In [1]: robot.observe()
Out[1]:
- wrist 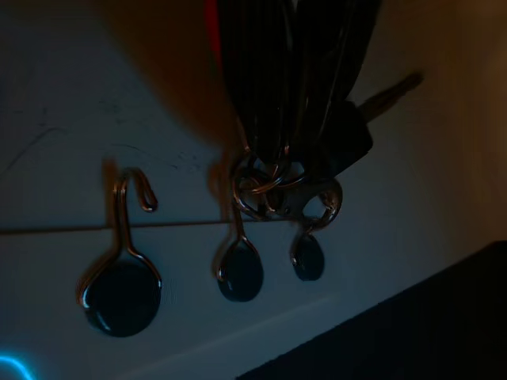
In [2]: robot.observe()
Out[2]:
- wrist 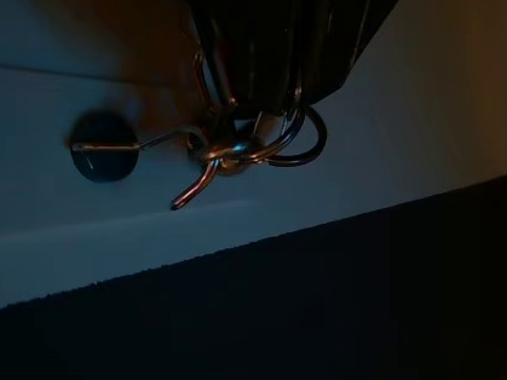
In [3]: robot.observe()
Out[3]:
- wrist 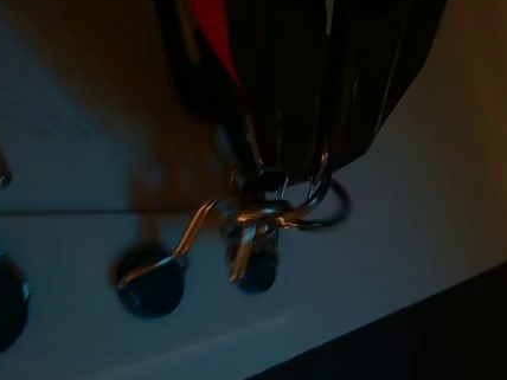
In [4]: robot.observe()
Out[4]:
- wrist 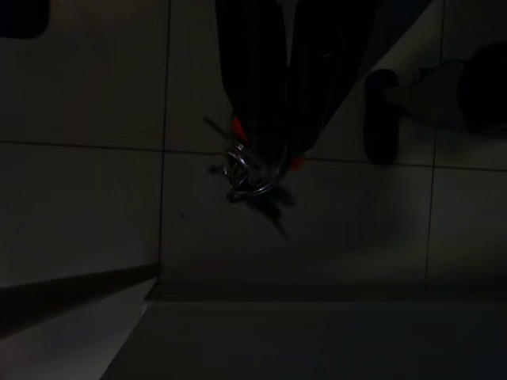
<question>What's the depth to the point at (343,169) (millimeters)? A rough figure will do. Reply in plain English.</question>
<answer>Around 658 mm.</answer>
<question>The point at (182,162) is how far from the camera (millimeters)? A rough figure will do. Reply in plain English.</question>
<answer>About 637 mm from the camera.</answer>
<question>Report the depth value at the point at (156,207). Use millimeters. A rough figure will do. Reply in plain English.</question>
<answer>Maybe 635 mm.</answer>
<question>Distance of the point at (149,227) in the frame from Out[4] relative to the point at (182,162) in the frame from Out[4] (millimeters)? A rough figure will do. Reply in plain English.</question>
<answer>Somewhere around 145 mm.</answer>
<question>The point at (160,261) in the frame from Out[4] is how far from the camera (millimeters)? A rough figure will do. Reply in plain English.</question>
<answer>I'd say 636 mm.</answer>
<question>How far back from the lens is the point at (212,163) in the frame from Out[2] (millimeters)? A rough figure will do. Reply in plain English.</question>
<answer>Close to 109 mm.</answer>
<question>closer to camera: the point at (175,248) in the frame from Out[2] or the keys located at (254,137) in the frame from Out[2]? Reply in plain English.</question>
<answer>It looks like the keys located at (254,137) in the frame from Out[2] is nearer.</answer>
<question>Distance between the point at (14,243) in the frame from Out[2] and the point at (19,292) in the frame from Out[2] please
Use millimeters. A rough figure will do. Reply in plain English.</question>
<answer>13 mm</answer>
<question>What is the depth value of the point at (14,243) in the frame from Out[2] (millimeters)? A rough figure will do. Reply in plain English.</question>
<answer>106 mm from the camera.</answer>
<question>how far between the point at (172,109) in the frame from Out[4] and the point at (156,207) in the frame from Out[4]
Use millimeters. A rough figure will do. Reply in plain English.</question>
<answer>Approximately 193 mm.</answer>
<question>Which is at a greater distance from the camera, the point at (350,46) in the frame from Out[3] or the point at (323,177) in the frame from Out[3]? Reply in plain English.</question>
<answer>It would be the point at (323,177) in the frame from Out[3].</answer>
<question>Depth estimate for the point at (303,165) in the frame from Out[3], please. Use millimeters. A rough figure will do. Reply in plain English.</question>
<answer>Roughly 83 mm.</answer>
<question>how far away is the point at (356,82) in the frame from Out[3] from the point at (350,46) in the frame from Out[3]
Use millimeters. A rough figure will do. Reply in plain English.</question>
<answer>approx 6 mm</answer>
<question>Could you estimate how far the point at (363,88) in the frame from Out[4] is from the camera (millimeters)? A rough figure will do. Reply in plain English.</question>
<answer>668 mm from the camera.</answer>
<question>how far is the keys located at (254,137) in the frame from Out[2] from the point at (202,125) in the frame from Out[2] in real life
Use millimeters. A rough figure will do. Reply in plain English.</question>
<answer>I get 14 mm.</answer>
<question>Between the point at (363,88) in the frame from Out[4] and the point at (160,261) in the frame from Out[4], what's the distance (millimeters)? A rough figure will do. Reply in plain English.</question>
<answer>Estimated: 544 mm.</answer>
